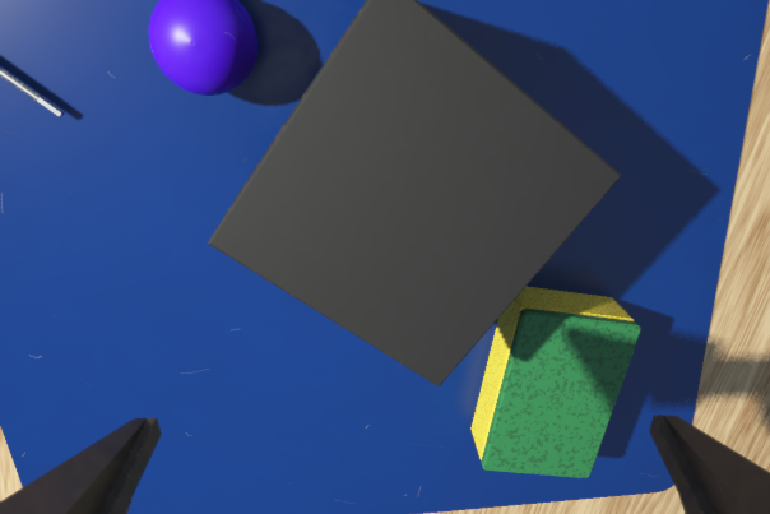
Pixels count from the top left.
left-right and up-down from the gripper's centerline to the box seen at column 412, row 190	Right 3 mm; up 12 mm.
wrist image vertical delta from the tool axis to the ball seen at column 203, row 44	Up 50 mm.
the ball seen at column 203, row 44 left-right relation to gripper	Left.
